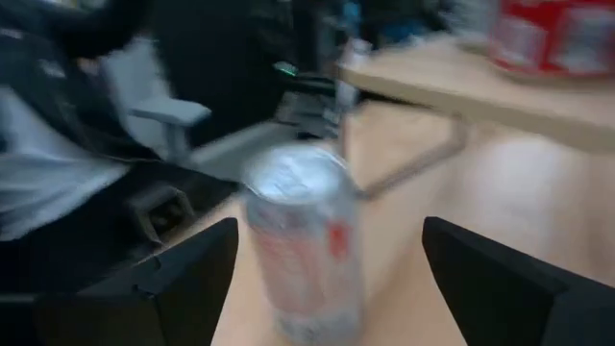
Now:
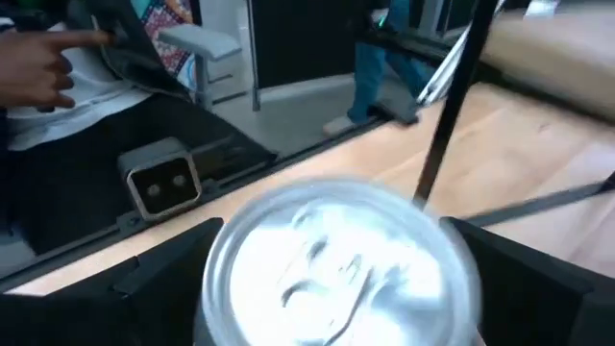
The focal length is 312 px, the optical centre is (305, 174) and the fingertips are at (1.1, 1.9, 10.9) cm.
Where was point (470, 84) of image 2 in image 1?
[358, 103]
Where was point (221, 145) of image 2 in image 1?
[200, 183]
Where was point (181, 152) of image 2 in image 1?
[176, 191]
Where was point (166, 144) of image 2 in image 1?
[163, 188]
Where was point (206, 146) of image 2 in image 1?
[189, 186]
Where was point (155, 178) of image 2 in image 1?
[160, 214]
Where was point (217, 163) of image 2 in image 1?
[200, 197]
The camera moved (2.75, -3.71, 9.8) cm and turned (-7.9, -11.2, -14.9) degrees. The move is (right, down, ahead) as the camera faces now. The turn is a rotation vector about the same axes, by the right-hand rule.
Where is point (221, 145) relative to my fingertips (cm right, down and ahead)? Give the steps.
Match in image 1: (200, 183)
Lens distortion: small
Without the rotation = (200, 183) rotated by (7.9, 11.2, 14.9) degrees = (270, 122)
Disparity in x = 270 - 221 = 49 px
Pixels from centre = 270 - 305 = -35 px
Depth = (focal length * move right - pixels from centre * move ahead) / disparity = (312 * 2.75 - (-35) * 9.8) / 49 = (858 - (-343)) / 49 = 1201 / 49 = 24.5 cm
Right of the camera = (x - centre x) * depth / focal length = (221 - 305) * 24.5 / 312 = -6.6 cm
Down from the camera = (y - centre y) * depth / focal length = (145 - 174) * 24.5 / 312 = -2.3 cm
Offset = (right, down, depth) - fingertips = (-6.6, -2.3, 24.5) - (1.1, 1.9, 10.9) = (-7.7, -4.2, 13.6) cm
Would closing now pinch that exact spot? no
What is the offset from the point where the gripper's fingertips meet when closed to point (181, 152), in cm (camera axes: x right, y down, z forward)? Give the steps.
Match in image 1: (176, 191)
Lens distortion: small
Without the rotation = (176, 191) rotated by (7.9, 11.2, 14.9) degrees = (247, 124)
Disparity in x = 247 - 181 = 66 px
Pixels from centre = 247 - 305 = -58 px
Depth = (focal length * move right - pixels from centre * move ahead) / disparity = (312 * 2.75 - (-58) * 9.8) / 66 = (858 - (-568.4)) / 66 = 1426.4 / 66 = 21.6 cm
Right of the camera = (x - centre x) * depth / focal length = (181 - 305) * 21.6 / 312 = -8.6 cm
Down from the camera = (y - centre y) * depth / focal length = (152 - 174) * 21.6 / 312 = -1.5 cm
Offset = (right, down, depth) - fingertips = (-8.6, -1.5, 21.6) - (1.1, 1.9, 10.9) = (-9.7, -3.4, 10.7) cm
Would closing now pinch that exact spot? no
